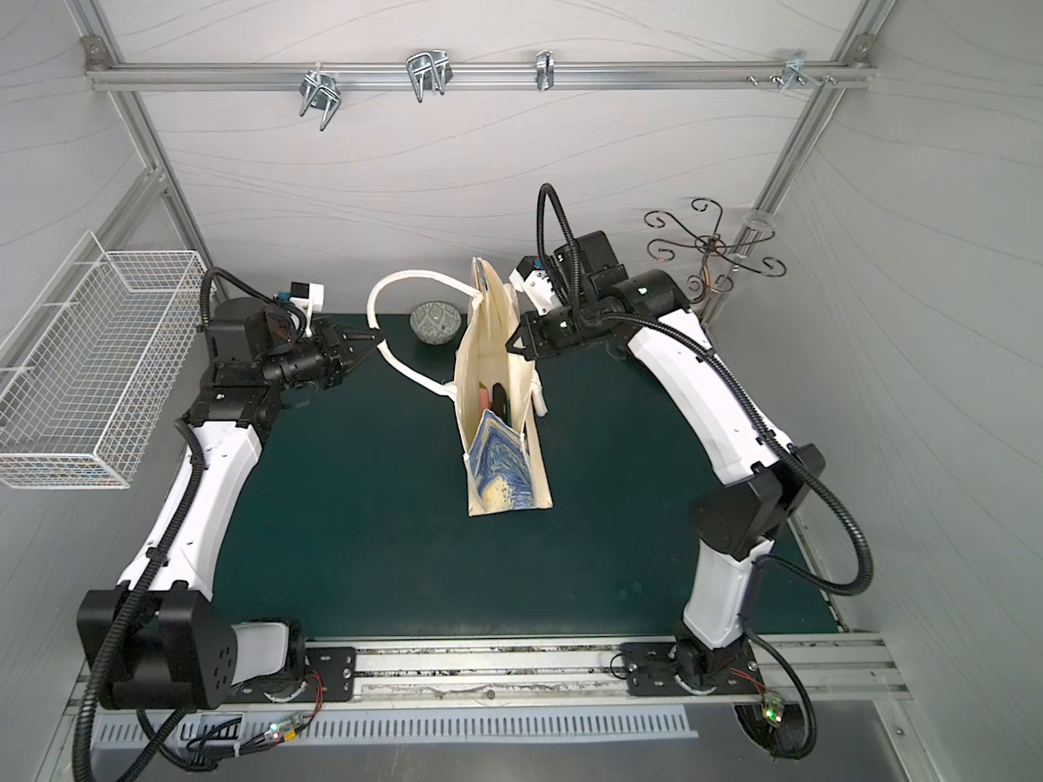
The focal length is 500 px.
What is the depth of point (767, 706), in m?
0.729
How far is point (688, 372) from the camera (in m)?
0.516
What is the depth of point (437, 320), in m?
1.213
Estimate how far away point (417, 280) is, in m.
0.757
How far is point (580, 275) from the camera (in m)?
0.619
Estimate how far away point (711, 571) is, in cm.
59.1
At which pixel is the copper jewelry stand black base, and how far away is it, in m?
(714, 243), 0.912 m
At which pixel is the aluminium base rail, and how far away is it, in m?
(819, 667), 0.772 m
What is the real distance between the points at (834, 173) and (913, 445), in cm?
47.6
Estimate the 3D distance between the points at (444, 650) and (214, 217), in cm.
93.2
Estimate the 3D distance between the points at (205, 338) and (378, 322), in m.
0.242
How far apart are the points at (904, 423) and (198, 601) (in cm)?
93.9
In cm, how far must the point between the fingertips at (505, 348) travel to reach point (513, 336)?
3.6
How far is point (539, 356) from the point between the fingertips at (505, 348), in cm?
11.2
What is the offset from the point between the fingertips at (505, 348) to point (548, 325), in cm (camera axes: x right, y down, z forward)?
4.7, -2.8, -11.0
